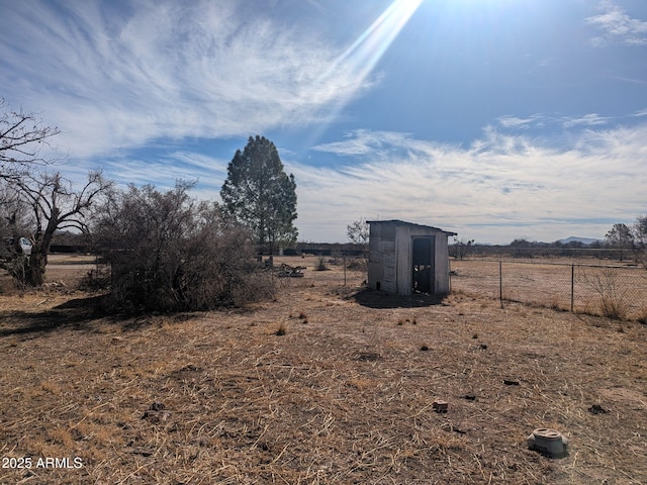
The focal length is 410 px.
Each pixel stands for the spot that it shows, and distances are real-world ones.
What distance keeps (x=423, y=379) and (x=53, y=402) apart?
177 inches

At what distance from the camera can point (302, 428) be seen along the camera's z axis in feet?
13.3

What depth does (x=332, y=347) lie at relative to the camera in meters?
7.39

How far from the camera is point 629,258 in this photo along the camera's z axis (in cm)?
4516

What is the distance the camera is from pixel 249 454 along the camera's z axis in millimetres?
3533

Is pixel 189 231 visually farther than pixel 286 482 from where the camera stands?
Yes

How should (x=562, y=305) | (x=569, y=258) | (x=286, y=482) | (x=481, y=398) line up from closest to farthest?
(x=286, y=482), (x=481, y=398), (x=562, y=305), (x=569, y=258)

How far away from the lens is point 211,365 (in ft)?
20.2

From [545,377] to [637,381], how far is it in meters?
1.16

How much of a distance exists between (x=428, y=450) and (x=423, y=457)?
138 mm

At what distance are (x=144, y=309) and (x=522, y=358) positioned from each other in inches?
363

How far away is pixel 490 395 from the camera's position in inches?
197

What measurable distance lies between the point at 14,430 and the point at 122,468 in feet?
4.74

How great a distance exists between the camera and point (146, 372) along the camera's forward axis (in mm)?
5754

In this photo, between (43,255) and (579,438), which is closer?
(579,438)

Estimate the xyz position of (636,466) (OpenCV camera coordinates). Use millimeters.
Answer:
(2542, 1819, 3342)

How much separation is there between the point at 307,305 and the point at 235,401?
26.4ft

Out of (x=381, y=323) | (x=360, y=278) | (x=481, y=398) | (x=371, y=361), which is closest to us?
(x=481, y=398)

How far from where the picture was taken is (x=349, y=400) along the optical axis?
15.6ft

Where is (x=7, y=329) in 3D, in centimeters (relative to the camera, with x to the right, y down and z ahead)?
(-672, 186, 875)

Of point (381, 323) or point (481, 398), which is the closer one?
point (481, 398)

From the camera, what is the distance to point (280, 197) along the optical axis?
93.0 feet

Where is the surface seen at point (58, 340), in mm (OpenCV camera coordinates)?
(-5106, 1877, 7914)
